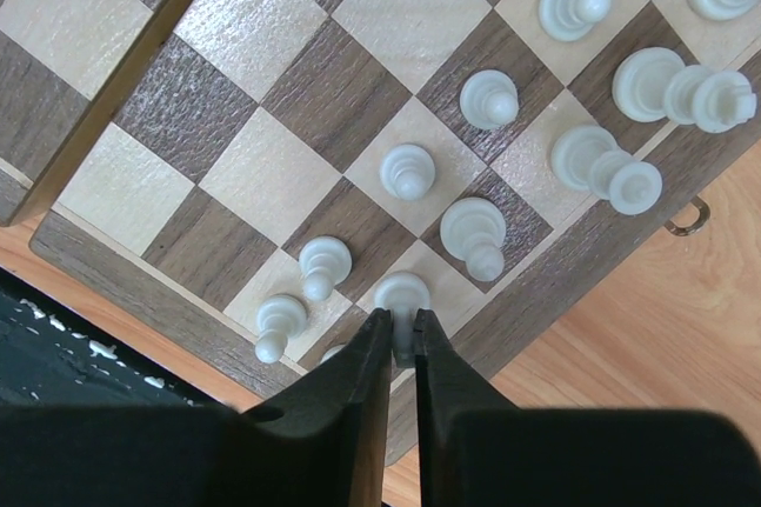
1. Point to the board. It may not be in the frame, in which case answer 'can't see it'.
<572, 277>
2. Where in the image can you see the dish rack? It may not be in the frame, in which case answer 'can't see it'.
can't see it
